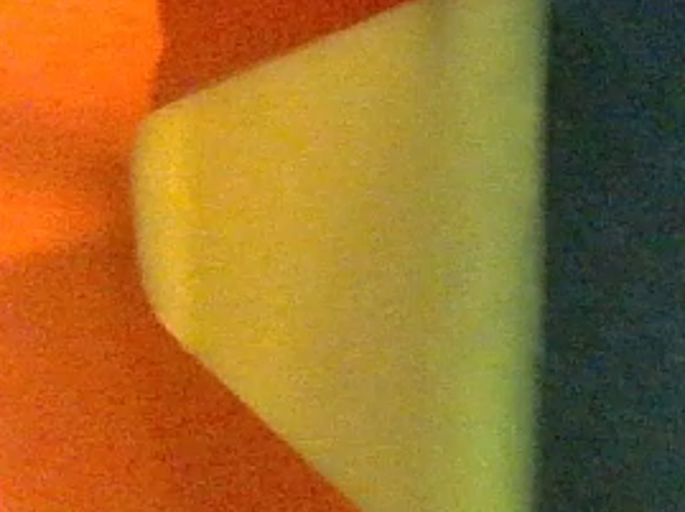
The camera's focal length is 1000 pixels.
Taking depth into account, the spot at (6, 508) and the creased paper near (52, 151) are 27 mm apart.
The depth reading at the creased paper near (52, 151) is 77 mm.
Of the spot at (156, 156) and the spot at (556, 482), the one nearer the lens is the spot at (556, 482).
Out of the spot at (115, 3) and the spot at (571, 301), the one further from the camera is the spot at (115, 3).
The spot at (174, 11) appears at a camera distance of 79 mm.
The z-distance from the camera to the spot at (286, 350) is 64 mm.
